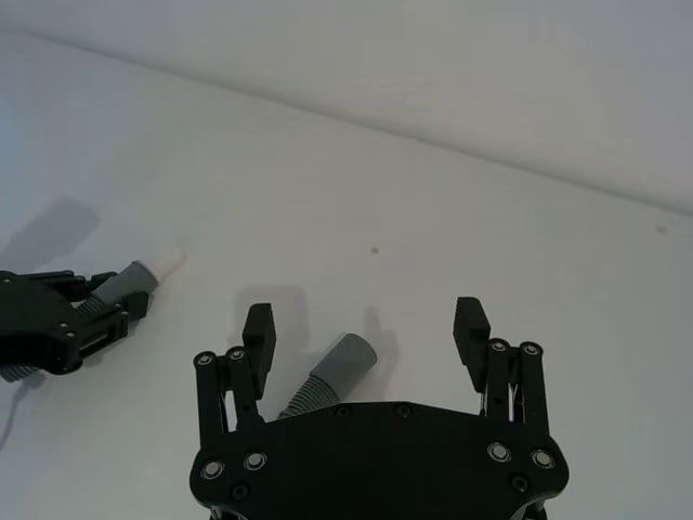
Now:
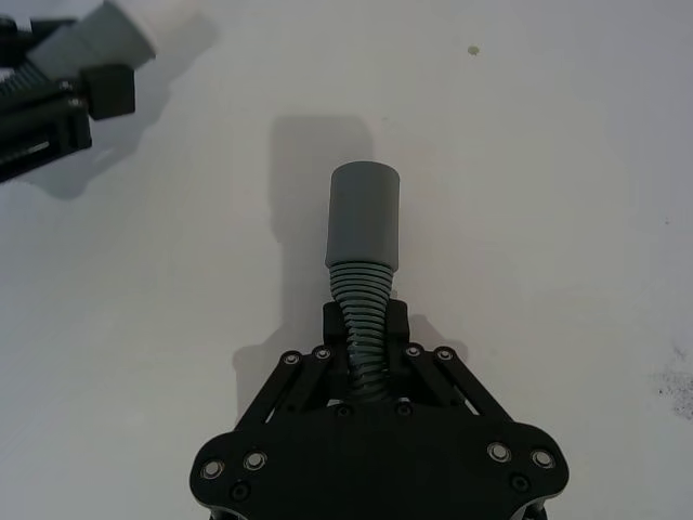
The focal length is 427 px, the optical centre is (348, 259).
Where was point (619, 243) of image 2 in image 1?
[458, 379]
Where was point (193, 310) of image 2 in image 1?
[190, 430]
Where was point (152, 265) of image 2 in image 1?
[164, 400]
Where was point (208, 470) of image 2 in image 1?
on the gripper
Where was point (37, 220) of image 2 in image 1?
[84, 369]
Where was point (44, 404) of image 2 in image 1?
[74, 504]
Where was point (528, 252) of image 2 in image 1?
[406, 387]
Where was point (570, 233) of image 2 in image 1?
[429, 374]
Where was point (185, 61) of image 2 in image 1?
[194, 267]
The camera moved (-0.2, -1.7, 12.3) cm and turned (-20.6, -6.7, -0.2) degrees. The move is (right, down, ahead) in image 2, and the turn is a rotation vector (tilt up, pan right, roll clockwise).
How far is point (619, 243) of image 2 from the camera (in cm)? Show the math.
In image 1: (458, 379)
Lens distortion: small
Without the rotation = (458, 379) rotated by (20.6, 6.7, 0.2) degrees = (509, 224)
Shift in x = 509 - 619 = -110 px
Pixels from centre = 509 - 348 = 161 px
Depth = (focal length * move right - pixels from centre * move ahead) / shift = (427 * (-0.2) - 161 * 12.3) / (-110) = (-85.4 - 1980.3) / (-110) = -2065.7 / (-110) = 18.8 cm
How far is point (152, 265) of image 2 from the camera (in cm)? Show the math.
In image 1: (164, 400)
Lens distortion: small
Without the rotation = (164, 400) rotated by (20.6, 6.7, 0.2) degrees = (228, 239)
Shift in x = 228 - 152 = 76 px
Pixels from centre = 228 - 348 = -120 px
Depth = (focal length * move right - pixels from centre * move ahead) / shift = (427 * (-0.2) - (-120) * 12.3) / 76 = (-85.4 - (-1476)) / 76 = 1390.6 / 76 = 18.3 cm
